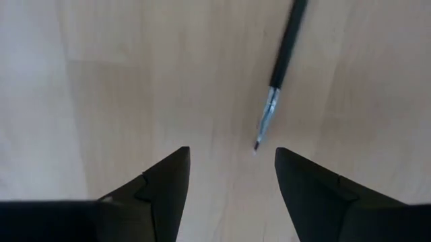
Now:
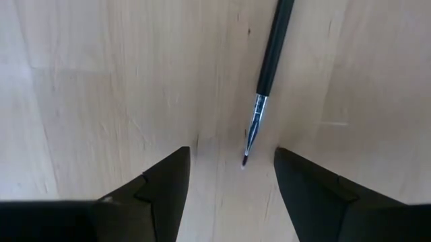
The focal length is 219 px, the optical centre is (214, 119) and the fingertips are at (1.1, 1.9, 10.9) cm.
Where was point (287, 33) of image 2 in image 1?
[299, 34]
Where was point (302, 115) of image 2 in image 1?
[308, 107]
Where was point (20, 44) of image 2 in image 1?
[60, 40]
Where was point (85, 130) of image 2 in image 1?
[112, 119]
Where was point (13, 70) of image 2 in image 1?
[52, 62]
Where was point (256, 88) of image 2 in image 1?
[269, 82]
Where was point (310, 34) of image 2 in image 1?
[318, 36]
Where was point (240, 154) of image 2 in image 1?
[252, 142]
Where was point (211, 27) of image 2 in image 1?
[231, 28]
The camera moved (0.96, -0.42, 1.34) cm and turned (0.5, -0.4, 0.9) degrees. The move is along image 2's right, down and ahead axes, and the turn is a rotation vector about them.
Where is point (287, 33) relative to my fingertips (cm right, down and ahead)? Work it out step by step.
In image 1: (299, 34)
Lens distortion: small, but the parallax is too slight for a reliable depth
Estimated depth ≈ 9.0 cm
Right of the camera = (x - centre x) * depth / focal length = (287 - 214) * 9.0 / 219 = 3.0 cm
Down from the camera = (y - centre y) * depth / focal length = (33 - 119) * 9.0 / 219 = -3.5 cm
Offset = (right, down, depth) - fingertips = (3.0, -3.5, 9.0) - (1.1, 1.9, 10.9) = (1.9, -5.4, -1.9) cm
Between the fingers? no
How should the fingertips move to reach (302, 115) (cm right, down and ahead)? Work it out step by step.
In image 1: (308, 107)
Lens distortion: small
Corrected for the turn = (308, 107) rotated by (-0.5, 0.4, -0.9) degrees = (310, 107)
Shift in x = 310 - 302 = 8 px, too small to triangulate
Estimated depth ≈ 10.0 cm
Right of the camera = (x - centre x) * depth / focal length = (302 - 214) * 10.0 / 219 = 4.0 cm
Down from the camera = (y - centre y) * depth / focal length = (115 - 119) * 10.0 / 219 = -0.2 cm
Offset = (right, down, depth) - fingertips = (4.0, -0.2, 10.0) - (1.1, 1.9, 10.9) = (2.9, -2.1, -0.9) cm
Between the fingers? no
